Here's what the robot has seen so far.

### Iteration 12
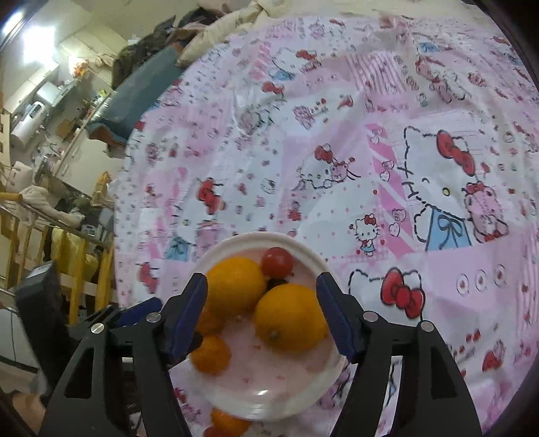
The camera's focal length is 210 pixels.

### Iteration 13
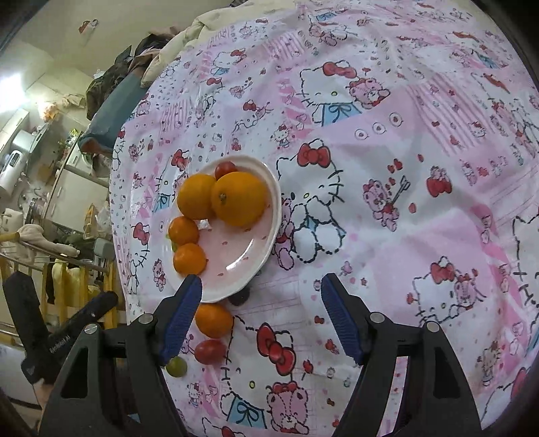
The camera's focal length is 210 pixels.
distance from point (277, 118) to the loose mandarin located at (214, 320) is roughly 10.8 inches
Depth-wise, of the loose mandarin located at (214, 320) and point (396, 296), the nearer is point (396, 296).
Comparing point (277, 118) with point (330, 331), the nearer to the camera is point (330, 331).
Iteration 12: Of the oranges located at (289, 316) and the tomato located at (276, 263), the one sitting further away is the tomato.
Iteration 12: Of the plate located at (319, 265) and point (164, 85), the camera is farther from point (164, 85).
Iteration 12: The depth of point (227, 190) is 10.7 inches.
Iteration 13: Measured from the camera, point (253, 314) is 8.1 inches away.
